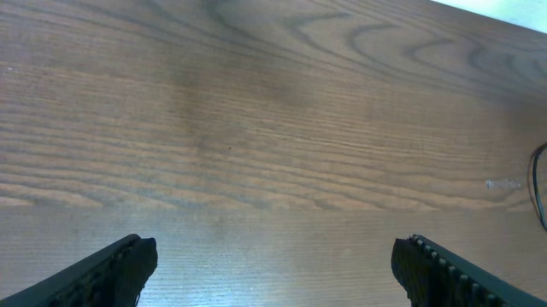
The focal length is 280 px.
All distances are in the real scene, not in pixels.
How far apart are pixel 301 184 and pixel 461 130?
0.980 ft

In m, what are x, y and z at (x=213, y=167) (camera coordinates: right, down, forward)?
(-0.073, 0.016, 0.325)

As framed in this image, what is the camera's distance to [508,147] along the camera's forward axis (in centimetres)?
47.9

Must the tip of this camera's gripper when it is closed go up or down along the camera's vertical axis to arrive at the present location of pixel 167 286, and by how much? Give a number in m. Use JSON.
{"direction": "down", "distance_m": 0.108}

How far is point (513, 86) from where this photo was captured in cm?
50.3

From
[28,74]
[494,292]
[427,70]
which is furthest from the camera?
[427,70]

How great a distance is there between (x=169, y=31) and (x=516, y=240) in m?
0.615

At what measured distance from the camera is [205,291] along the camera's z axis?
306 millimetres

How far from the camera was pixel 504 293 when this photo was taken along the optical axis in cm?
6.0

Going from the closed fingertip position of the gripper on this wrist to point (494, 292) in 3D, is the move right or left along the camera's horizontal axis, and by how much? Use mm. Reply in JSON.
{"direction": "right", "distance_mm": 50}

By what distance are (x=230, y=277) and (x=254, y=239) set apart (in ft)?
0.164

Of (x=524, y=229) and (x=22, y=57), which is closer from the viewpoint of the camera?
(x=22, y=57)

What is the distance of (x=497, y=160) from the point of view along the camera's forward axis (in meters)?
0.466

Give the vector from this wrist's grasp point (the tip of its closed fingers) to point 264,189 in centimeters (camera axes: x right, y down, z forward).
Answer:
(-1.3, 1.0, 24.5)

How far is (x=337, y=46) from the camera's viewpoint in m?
0.398

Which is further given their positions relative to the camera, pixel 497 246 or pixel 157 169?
pixel 497 246

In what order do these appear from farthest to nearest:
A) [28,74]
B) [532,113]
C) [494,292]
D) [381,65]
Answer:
[532,113] → [381,65] → [28,74] → [494,292]

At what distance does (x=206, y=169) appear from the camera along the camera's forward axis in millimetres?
323

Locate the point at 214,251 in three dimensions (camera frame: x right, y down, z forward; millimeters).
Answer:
(-69, 111, 314)

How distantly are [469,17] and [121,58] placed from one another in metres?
0.566

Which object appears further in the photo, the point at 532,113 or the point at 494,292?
the point at 532,113

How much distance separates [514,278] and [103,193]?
0.608 m

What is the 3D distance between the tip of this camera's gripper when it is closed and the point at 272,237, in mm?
250

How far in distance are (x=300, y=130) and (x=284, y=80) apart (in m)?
0.069

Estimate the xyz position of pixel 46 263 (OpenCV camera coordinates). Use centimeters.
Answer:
(-22.3, 10.6, 26.7)

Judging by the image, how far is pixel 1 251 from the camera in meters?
0.258

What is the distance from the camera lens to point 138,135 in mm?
305
